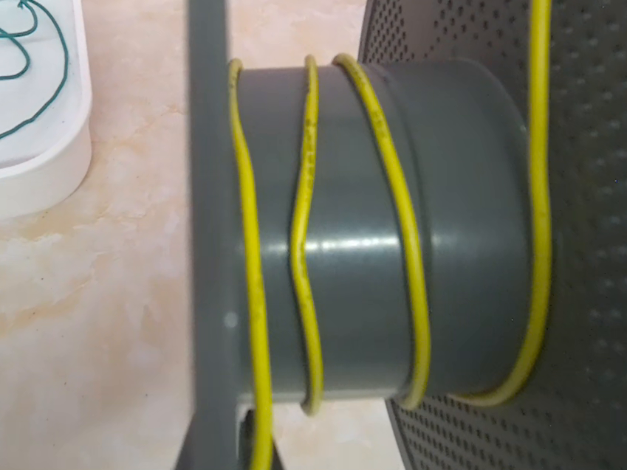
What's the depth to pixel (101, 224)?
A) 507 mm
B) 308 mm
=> B)
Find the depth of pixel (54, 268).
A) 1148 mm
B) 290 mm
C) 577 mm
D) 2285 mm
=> B)
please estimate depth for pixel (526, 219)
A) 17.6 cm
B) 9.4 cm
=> B)
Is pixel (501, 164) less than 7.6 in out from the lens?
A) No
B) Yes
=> B)
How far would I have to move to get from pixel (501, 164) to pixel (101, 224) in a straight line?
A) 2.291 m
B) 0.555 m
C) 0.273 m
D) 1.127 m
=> C)
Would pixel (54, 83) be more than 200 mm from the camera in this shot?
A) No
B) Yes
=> B)
